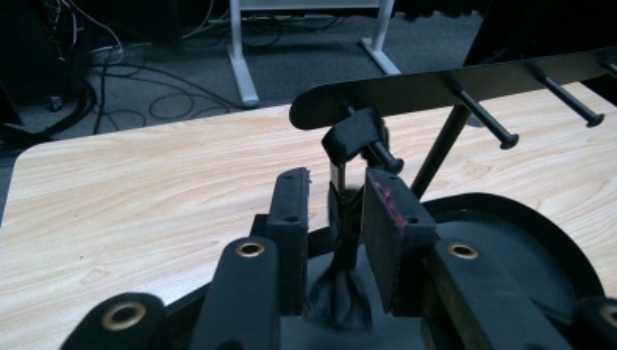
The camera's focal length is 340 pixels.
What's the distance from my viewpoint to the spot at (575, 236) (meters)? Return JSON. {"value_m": 0.354}
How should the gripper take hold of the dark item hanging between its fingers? Close the two fingers gently on its narrow part from either side, keeping clear of the metal rack.
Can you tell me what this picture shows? A black robot gripper reaches toward a dark item hanging from a black rack with pegs on a light wooden table.
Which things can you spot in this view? Gripper, black rack with pegs, dark hanging item, wooden table, cables, white metal legs
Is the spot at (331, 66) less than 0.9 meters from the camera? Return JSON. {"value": false}
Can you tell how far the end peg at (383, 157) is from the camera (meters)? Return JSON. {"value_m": 0.114}
